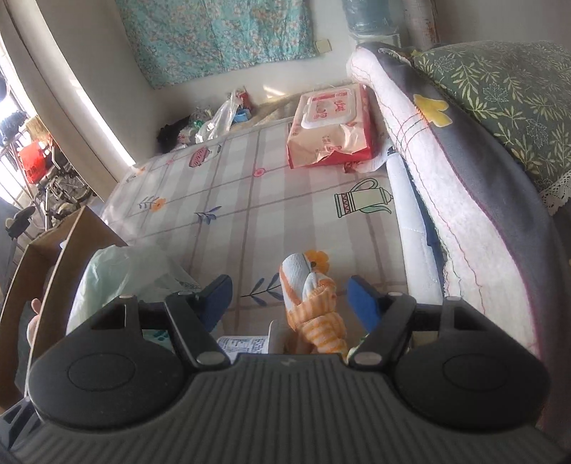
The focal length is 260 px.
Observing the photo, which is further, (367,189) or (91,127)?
(91,127)

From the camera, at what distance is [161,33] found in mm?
1334

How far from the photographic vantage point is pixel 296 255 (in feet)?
0.82

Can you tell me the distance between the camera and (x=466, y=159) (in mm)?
187

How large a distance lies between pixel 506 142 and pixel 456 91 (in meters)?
0.10

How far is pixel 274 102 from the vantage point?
1769mm

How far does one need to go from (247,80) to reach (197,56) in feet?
1.30

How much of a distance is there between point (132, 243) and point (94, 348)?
444 millimetres

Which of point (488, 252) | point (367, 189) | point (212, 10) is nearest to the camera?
point (488, 252)

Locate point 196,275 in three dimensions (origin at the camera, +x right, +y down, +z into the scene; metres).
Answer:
(-0.120, 0.074, 0.324)

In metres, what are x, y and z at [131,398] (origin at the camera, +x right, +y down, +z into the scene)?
(-0.035, 0.040, 0.041)

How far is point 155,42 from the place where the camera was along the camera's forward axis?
137.4cm

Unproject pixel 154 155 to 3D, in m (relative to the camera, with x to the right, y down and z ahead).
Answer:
(-0.957, -0.439, 1.687)

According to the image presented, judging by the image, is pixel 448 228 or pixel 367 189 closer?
pixel 448 228

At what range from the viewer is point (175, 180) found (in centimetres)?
50.9

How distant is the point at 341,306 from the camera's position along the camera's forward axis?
0.23 m

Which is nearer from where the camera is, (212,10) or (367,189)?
(367,189)

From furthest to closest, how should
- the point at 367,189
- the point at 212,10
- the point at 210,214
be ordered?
the point at 212,10 → the point at 210,214 → the point at 367,189

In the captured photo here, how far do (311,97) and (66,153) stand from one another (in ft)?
5.57

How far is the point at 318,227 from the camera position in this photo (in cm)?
30.8

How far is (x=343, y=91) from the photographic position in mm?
397

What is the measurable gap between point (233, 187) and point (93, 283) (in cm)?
26.0

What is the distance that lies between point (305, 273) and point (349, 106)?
25.3cm
